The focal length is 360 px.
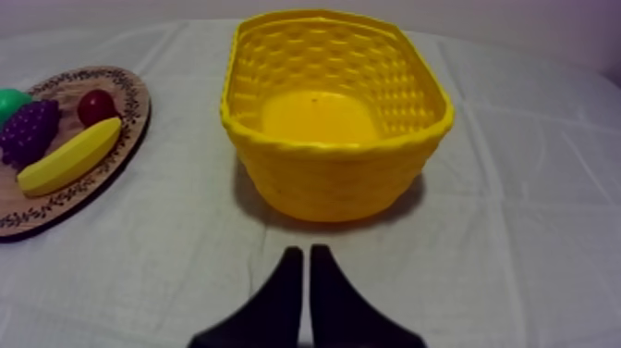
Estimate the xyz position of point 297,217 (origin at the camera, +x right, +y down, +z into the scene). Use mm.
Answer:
(-21, 37, 314)

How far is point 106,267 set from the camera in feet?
0.855

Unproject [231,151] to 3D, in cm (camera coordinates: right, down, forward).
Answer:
(-9.2, -2.5, 36.3)

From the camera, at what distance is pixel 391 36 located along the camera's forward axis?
0.374 meters

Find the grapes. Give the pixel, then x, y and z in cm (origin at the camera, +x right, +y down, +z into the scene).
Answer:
(30, 130), at (-33.6, -5.2, 31.4)

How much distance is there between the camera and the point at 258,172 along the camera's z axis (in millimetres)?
261

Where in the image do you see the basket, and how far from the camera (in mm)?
[337, 180], 251 mm

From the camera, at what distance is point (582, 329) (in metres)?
0.243

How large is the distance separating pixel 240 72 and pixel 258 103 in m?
0.061

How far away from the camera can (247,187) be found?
33.2 centimetres

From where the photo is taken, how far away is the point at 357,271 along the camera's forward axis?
28.1 centimetres

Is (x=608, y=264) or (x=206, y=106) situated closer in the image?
(x=608, y=264)

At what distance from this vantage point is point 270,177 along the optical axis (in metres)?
0.257

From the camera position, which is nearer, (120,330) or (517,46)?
(120,330)

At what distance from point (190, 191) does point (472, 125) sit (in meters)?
0.339

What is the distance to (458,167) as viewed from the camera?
37.1 centimetres

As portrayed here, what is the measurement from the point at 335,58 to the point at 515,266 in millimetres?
300

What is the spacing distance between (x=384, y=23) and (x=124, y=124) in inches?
12.52
